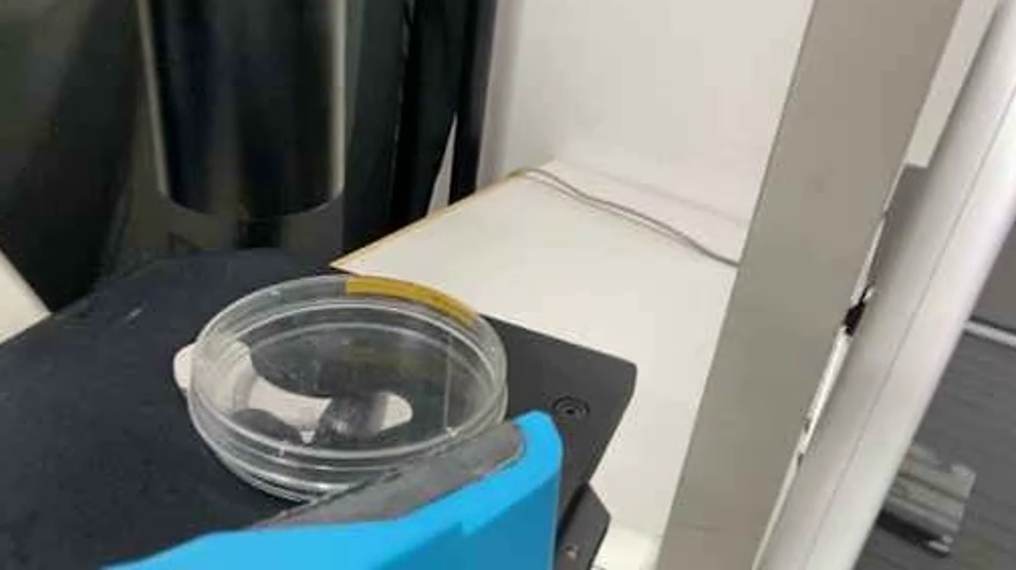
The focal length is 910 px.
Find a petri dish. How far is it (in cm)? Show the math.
Position in the image: (351, 379)
Edges: (196, 429), (486, 324)
Apparent size = sqrt((486 - 196)^2 + (429 - 324)^2) = 308 px
Actual size ≈ 9.5 cm
Distance = focal length * actual size / apparent size = 910 * 9.5 / 308 = 28.1 cm
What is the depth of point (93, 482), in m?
0.25
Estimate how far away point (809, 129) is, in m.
0.17
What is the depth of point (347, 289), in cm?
31.1
